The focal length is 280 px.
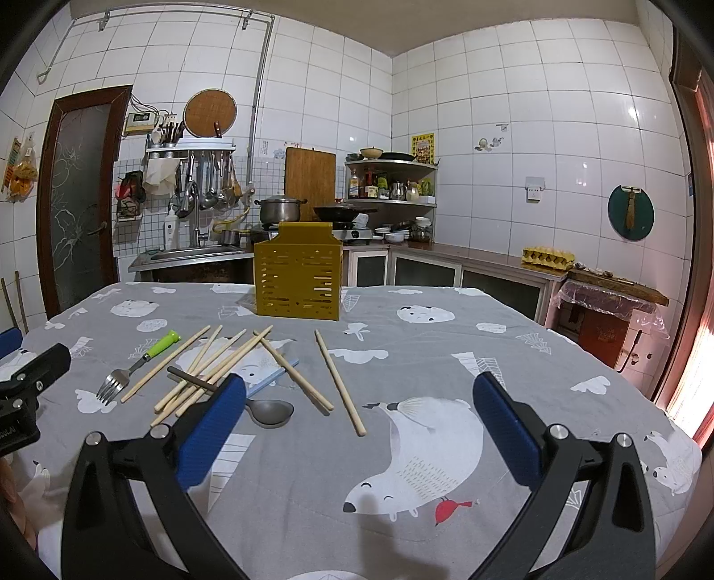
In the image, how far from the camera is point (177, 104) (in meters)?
1.16

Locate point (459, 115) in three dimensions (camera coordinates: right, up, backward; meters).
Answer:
(0.816, 1.429, -1.764)

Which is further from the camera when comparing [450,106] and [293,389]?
[450,106]

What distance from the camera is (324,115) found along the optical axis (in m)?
1.87

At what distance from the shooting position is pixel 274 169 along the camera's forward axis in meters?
1.74

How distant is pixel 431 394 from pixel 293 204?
1.45 metres

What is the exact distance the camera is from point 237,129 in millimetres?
1486

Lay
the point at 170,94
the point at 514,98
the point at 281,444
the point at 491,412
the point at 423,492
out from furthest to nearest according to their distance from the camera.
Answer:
the point at 514,98
the point at 170,94
the point at 281,444
the point at 423,492
the point at 491,412

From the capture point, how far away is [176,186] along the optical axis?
129.4 centimetres

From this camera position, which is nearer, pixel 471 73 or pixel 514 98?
pixel 514 98

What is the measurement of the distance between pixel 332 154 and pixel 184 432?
224.2 cm

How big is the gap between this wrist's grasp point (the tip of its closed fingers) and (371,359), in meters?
0.23

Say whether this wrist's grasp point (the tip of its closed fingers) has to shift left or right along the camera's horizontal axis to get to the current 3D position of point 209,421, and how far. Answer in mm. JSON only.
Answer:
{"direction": "left", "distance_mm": 50}

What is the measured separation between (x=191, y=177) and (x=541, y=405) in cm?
183.9

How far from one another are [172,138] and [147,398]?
1.67 m

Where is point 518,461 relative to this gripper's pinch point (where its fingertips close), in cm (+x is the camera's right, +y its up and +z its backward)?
(4.9, -1.6, 6.7)

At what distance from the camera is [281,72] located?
1.53m

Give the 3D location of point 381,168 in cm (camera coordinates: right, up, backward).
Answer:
(18.9, 102.4, -209.2)

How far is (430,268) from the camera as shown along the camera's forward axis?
63.07 inches

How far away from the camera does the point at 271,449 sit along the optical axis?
0.624 feet

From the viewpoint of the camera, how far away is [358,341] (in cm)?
39.4

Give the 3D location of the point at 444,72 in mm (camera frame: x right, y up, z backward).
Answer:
(749, 1920, -1737)

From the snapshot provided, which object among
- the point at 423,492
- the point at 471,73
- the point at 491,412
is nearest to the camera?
the point at 491,412

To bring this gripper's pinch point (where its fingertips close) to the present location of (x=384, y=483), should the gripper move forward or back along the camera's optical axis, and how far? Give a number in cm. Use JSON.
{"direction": "forward", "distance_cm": 3.5}

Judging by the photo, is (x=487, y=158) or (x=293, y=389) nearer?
(x=293, y=389)

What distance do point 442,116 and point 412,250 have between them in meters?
1.29

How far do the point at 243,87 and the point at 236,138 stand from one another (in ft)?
1.35
